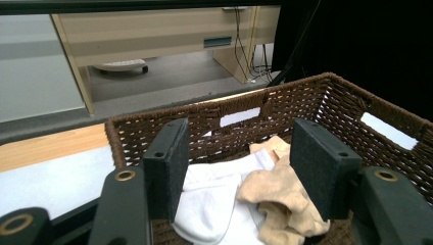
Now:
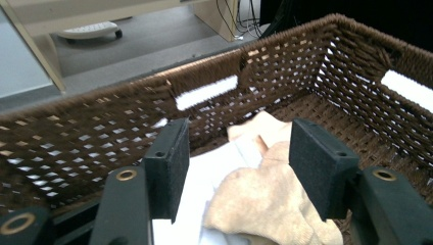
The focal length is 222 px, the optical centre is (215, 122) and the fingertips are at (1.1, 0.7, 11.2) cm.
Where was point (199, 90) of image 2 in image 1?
[235, 114]
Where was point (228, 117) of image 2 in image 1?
[251, 137]
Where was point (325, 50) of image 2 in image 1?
[322, 96]
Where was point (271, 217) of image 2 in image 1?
[282, 193]
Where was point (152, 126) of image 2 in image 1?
[202, 135]
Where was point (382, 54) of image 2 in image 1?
[360, 101]
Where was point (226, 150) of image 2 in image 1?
[248, 159]
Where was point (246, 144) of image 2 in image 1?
[263, 155]
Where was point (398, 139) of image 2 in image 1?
[375, 162]
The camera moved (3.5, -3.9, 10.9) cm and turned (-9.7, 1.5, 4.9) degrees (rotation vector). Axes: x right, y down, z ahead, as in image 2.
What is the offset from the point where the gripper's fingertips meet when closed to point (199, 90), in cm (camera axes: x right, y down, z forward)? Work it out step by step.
In image 1: (235, 114)
Lens distortion: small
With the camera's turn undone = (235, 114) rotated by (9.7, -1.5, -4.9) degrees = (227, 74)
Shift in x = 227 - 199 = 28 px
Pixels from centre = 227 - 215 = 12 px
Depth = (focal length × move right - pixels from centre × move ahead) / shift = (222 × 3.5 - 12 × 10.9) / 28 = (777 - 130.8) / 28 = 646.2 / 28 = 23.1 cm
Right of the camera = (x - centre x) × depth / focal length = (199 - 215) × 23.1 / 222 = -1.7 cm
Down from the camera = (y - centre y) × depth / focal length = (90 - 122) × 23.1 / 222 = -3.3 cm
Offset = (right, down, depth) - fingertips = (-1.7, -3.3, 23.1) - (1.1, 0.7, 11.2) = (-2.8, -4.0, 11.9) cm
Between the fingers? no
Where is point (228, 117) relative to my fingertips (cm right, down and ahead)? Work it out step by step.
In image 1: (251, 137)
Lens distortion: small
With the camera's turn undone = (251, 137) rotated by (9.7, -1.5, -4.9) degrees = (245, 96)
Shift in y = 96 - 117 = -21 px
Pixels from centre = 96 - 122 = -26 px
Depth = (focal length × move down - pixels from centre × move ahead) / shift = (222 × (-3.9) - (-26) × 10.9) / (-21) = (-865.8 - (-283.4)) / (-21) = -582.4 / (-21) = 27.7 cm
Right of the camera = (x - centre x) × depth / focal length = (228 - 215) × 27.7 / 222 = 1.6 cm
Down from the camera = (y - centre y) × depth / focal length = (117 - 122) × 27.7 / 222 = -0.6 cm
Offset = (right, down, depth) - fingertips = (1.6, -0.6, 27.7) - (1.1, 0.7, 11.2) = (0.5, -1.3, 16.5) cm
Between the fingers? no
